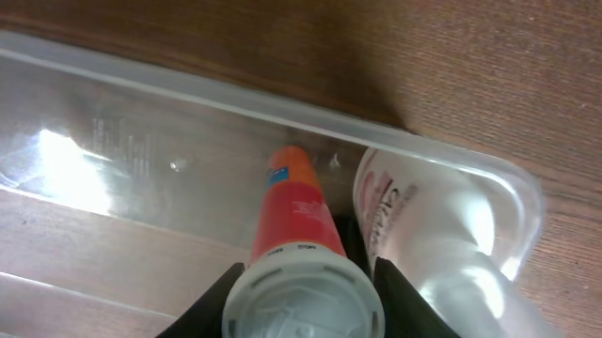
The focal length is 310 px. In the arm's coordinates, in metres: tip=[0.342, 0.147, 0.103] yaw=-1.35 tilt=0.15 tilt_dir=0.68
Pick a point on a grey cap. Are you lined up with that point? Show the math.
Grey cap: at (300, 253)
Where the gripper would land: (310, 171)
Gap right in the image ~ 0.003 m
Gap up in the image ~ 0.021 m (measured parallel to the ground, though from here the point appears below the landing spot)
Image right, in the arm's axes = (cos(yaw), sin(yaw)) = (cos(-1.35), sin(-1.35)) = (0.219, -0.976)
Image up, in the arm's axes = (-sin(yaw), cos(yaw)) = (0.976, 0.219)
Move = gap right * image right + gap up * image up = 0.003 * (0.219, -0.976) + 0.021 * (0.976, 0.219) = (0.021, 0.002) m
Goal = tip + move = (0.342, 0.147) + (0.021, 0.002) = (0.363, 0.149) m
Length of the move = sqrt(0.021**2 + 0.002**2) = 0.021 m
Lined up (within 0.02 m)? 0.021 >= 0.02, so no
